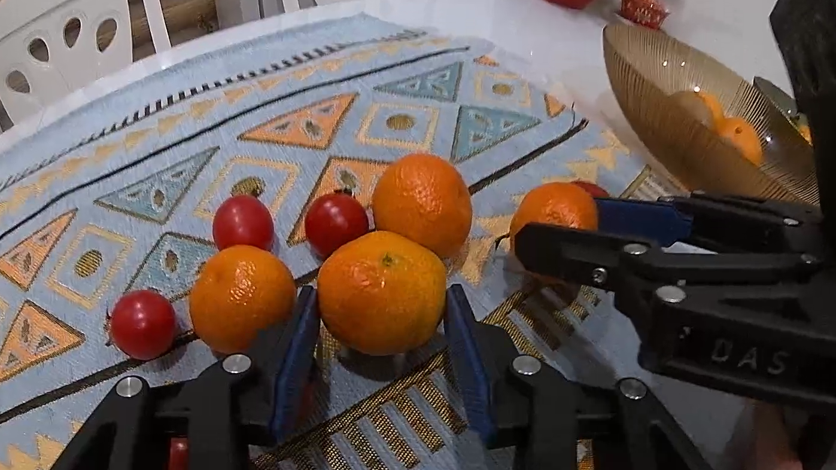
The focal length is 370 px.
The orange at (x=380, y=289) is roughly 40mm across.
Between the orange at (x=380, y=289) and the smaller tomato at (x=337, y=219), the one more in the foreground is the orange.
